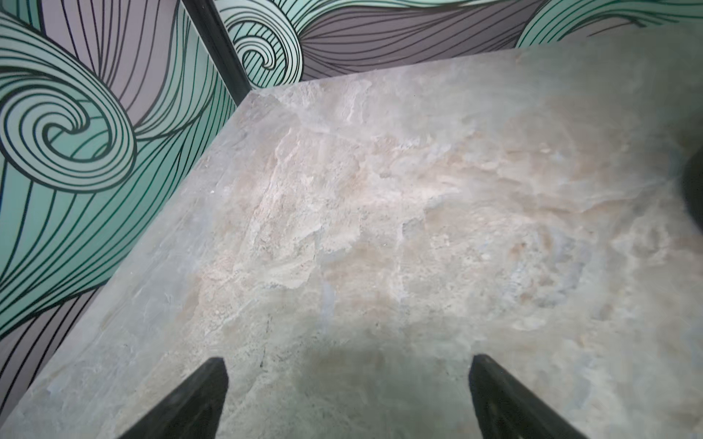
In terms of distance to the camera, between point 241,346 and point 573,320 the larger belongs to point 241,346.
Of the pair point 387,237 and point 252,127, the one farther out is point 252,127.
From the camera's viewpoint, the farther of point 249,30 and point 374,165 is point 249,30.
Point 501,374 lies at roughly 79 mm from the camera.
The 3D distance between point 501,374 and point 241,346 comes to 155 mm.
